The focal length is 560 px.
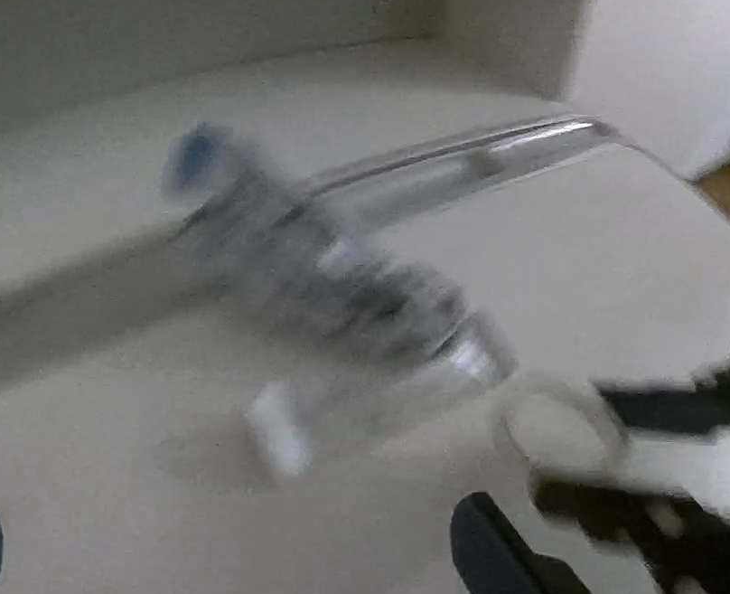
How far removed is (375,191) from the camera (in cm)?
29.6

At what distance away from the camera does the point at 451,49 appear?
49.7 centimetres

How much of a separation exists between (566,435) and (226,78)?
1.061 ft

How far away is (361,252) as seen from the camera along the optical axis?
0.660 feet

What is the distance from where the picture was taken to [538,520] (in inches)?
7.03

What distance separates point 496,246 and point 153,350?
17.6 centimetres

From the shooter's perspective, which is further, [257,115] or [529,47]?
[529,47]

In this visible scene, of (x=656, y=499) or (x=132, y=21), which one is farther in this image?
(x=132, y=21)

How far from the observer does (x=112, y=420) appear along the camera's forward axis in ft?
0.571

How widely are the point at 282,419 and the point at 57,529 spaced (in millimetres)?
84

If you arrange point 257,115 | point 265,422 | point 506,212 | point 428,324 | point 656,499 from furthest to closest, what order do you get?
1. point 257,115
2. point 506,212
3. point 428,324
4. point 265,422
5. point 656,499

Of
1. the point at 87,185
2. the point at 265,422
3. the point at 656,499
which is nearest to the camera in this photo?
the point at 656,499

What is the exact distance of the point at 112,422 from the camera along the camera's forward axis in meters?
0.174

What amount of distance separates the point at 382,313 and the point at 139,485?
10.3 centimetres

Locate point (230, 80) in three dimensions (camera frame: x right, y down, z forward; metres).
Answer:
(-0.090, -0.159, 0.373)

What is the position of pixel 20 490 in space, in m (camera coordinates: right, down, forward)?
(-0.111, 0.063, 0.148)

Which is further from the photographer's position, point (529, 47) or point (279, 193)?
point (529, 47)

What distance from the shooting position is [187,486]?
164 mm

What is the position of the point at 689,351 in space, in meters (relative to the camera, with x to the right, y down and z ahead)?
(0.176, 0.023, 0.259)

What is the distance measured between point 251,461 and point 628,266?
0.239 metres

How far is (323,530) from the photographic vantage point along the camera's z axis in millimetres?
163

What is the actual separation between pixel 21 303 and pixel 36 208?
0.069 m

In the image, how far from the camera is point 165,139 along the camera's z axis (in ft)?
1.000
